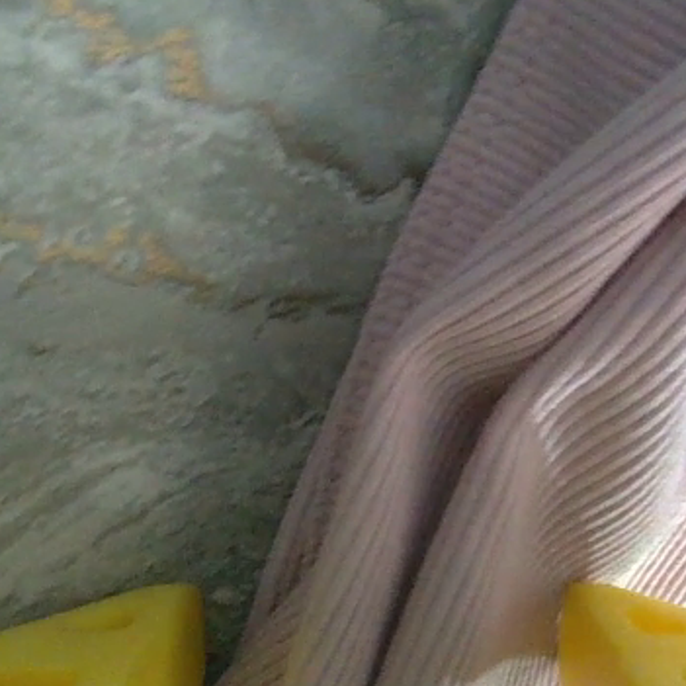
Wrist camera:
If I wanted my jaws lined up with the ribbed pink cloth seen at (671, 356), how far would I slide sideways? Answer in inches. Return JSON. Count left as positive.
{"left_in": -1.2}

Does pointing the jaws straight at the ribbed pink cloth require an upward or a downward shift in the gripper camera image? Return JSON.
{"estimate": "up"}

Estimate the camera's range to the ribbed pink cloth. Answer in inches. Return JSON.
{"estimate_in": 3.2}

